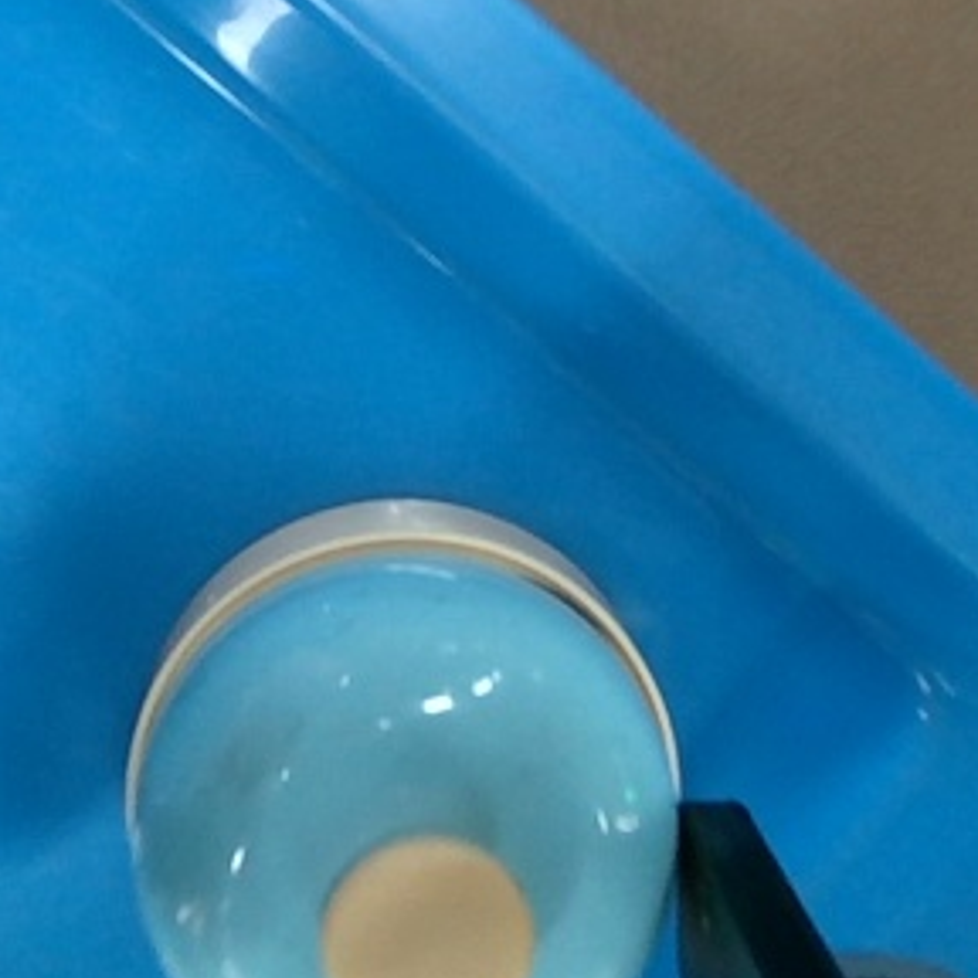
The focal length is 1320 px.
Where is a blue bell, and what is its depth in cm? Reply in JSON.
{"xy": [405, 860], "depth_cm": 12.5}
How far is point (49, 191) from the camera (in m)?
0.153
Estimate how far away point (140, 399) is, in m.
0.156
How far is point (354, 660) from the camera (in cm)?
13.1
